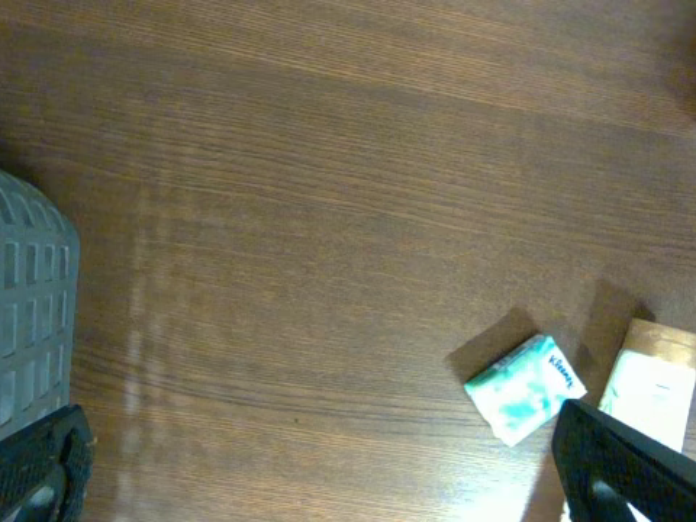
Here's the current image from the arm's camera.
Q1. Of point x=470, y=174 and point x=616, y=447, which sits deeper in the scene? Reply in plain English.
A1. Depth comparison of point x=470, y=174 and point x=616, y=447: the farther is point x=470, y=174.

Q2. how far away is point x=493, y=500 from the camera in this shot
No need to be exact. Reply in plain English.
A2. Relative to the camera, point x=493, y=500 sits at a depth of 15 inches.

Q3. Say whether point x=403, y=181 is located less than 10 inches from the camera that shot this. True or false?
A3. False.

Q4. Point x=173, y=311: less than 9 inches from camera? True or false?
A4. False.

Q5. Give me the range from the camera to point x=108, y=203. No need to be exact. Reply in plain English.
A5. The distance between the lens and point x=108, y=203 is 14 inches.

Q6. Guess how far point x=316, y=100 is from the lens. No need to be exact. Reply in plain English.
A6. From the lens, point x=316, y=100 is about 15 inches away.

